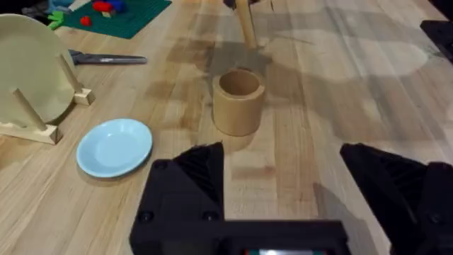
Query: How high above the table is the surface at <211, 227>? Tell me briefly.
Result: It's 13.8 cm up.
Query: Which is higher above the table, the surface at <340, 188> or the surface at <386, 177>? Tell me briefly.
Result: It's the surface at <386, 177>.
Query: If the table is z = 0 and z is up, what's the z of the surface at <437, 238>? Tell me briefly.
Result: It's 15.2 cm up.
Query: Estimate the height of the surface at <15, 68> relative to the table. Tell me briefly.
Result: It's 7.7 cm up.
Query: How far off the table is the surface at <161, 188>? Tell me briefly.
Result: Its height is 12.5 cm.
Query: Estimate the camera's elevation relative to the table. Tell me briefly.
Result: It's 23.2 cm up.
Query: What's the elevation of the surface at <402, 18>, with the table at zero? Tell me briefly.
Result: It's 0.0 cm up.
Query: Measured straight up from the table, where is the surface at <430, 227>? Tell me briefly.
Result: Its height is 15.2 cm.
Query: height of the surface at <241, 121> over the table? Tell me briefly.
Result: Its height is 2.4 cm.
